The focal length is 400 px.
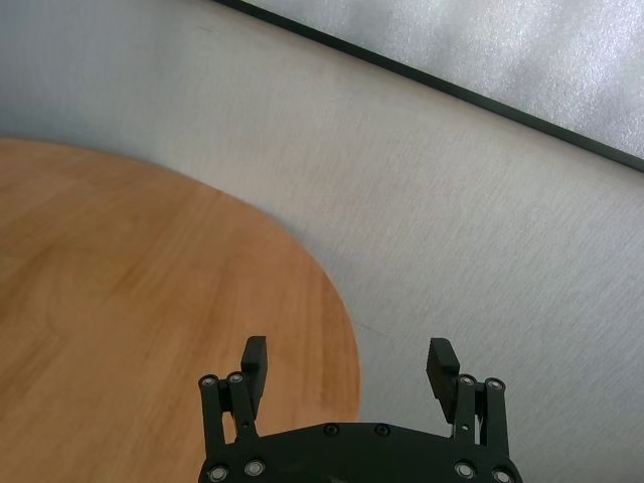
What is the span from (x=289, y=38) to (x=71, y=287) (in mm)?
373

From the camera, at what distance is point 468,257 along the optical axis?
21.20 inches

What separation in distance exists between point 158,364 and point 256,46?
0.402 m

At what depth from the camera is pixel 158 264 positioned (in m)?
0.402

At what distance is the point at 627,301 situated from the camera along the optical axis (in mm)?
507

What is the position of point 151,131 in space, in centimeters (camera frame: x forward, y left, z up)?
(58.7, 25.4, 16.7)

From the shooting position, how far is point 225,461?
0.336 feet

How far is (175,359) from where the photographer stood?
0.309 meters

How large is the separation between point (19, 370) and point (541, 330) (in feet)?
1.925

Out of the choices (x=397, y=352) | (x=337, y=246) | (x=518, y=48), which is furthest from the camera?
(x=397, y=352)

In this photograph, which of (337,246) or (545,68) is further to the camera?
(337,246)

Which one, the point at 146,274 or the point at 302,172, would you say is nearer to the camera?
the point at 146,274

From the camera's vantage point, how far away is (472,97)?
443 mm

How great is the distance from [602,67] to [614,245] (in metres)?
0.212

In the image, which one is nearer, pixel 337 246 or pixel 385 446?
pixel 385 446

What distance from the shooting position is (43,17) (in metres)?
0.562

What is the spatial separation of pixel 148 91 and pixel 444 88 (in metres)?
0.406

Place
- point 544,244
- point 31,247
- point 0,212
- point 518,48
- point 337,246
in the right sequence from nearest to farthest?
1. point 31,247
2. point 0,212
3. point 518,48
4. point 544,244
5. point 337,246

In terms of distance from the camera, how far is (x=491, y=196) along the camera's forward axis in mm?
501

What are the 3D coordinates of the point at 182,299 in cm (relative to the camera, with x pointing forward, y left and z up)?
(37.0, 13.0, -5.2)

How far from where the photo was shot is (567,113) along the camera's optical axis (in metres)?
0.433

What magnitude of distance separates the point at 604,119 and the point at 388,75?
9.48 inches

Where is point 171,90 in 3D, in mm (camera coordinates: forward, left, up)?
(555, 212, 216)
